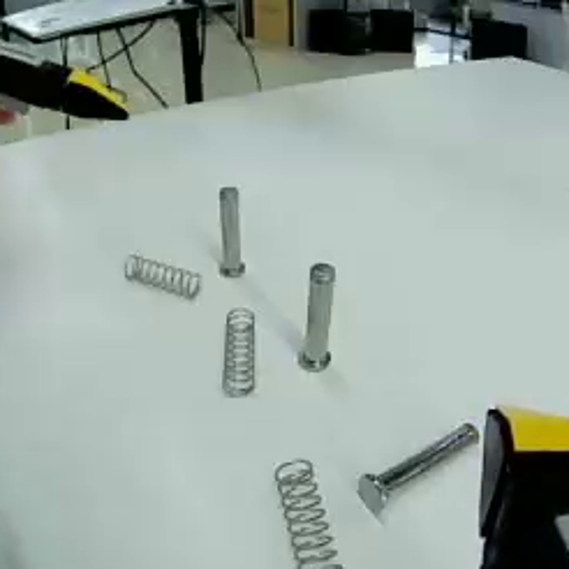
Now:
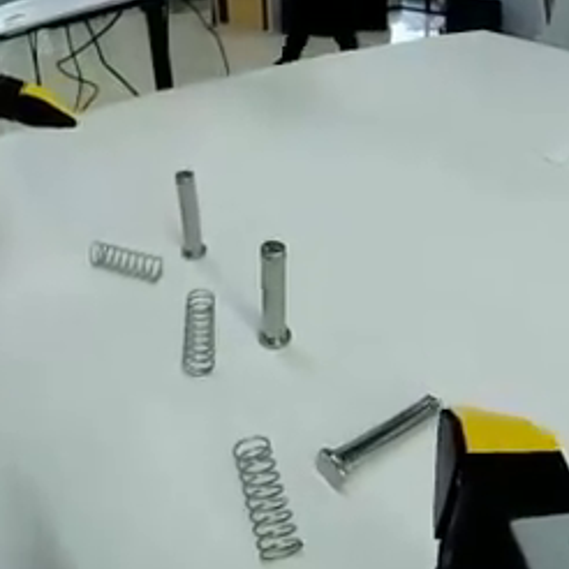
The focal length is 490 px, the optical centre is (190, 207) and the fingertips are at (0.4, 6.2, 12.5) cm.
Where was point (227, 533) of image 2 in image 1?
[265, 557]
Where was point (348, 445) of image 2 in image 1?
[390, 471]
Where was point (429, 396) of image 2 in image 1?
[467, 425]
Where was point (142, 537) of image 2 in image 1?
[178, 558]
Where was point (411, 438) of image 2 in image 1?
[451, 463]
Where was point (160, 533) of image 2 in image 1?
[198, 554]
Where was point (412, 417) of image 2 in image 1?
[452, 443]
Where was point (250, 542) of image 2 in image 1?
[290, 566]
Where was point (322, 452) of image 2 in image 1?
[364, 477]
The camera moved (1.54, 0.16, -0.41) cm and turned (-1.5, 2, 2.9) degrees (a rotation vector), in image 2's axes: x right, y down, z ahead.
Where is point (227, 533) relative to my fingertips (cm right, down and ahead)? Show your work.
Match in image 1: (265, 557)
Lens distortion: too large to triangulate
Estimated depth: about 15.3 cm
Right of the camera: about 1.4 cm
Down from the camera: about 12.2 cm
Offset = (right, down, depth) - fingertips = (1.4, 12.2, 15.3) - (0.4, 6.2, 12.5) = (1.0, 6.0, 2.8) cm
Between the fingers? no
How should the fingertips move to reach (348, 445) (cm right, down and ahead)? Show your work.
Match in image 1: (390, 471)
Lens distortion: too large to triangulate
Estimated depth: about 17.6 cm
Right of the camera: about 6.4 cm
Down from the camera: about 9.7 cm
Offset = (right, down, depth) - fingertips = (6.4, 9.7, 17.6) - (0.4, 6.2, 12.5) = (6.0, 3.5, 5.1) cm
Between the fingers? no
